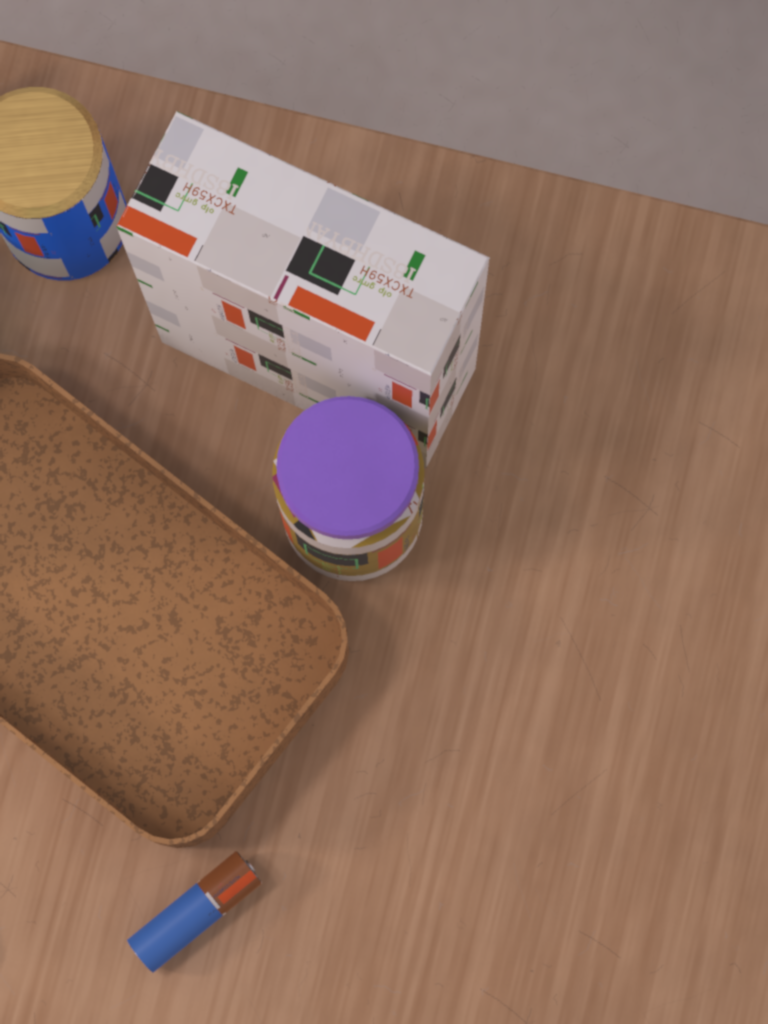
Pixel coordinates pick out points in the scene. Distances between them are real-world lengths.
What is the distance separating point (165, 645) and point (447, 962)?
21.4cm

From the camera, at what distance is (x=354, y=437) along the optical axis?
1163 millimetres

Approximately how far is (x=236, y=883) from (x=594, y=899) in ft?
0.591

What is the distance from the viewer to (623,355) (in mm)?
1305

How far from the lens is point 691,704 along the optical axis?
1.273 m

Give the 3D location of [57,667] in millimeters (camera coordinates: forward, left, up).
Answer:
(1274, 166, -79)

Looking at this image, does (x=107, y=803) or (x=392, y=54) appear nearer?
(x=107, y=803)

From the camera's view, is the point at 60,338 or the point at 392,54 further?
the point at 392,54

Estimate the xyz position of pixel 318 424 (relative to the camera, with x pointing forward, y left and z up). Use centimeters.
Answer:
(116.4, 3.0, 4.1)

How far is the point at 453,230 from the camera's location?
1.317 m

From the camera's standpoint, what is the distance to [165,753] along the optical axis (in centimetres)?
126.6

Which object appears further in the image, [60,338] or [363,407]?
[60,338]

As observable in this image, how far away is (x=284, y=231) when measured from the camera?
1.095 meters

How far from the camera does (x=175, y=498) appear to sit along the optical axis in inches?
50.72

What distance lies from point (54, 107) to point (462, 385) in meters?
0.248

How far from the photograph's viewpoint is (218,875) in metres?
1.241

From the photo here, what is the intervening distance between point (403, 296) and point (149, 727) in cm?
29.9
